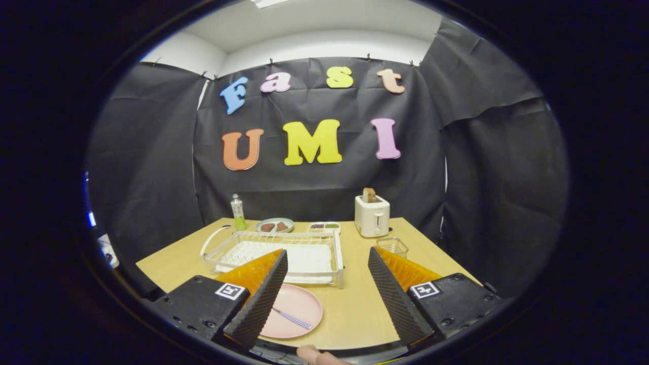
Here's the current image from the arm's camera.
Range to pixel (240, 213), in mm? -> approx. 732 millimetres
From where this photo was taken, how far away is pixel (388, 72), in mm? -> approx. 906 millimetres
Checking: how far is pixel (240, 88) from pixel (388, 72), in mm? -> approx. 1169 millimetres
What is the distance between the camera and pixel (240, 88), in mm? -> approx. 892 millimetres
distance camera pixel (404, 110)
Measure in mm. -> approx. 919 millimetres
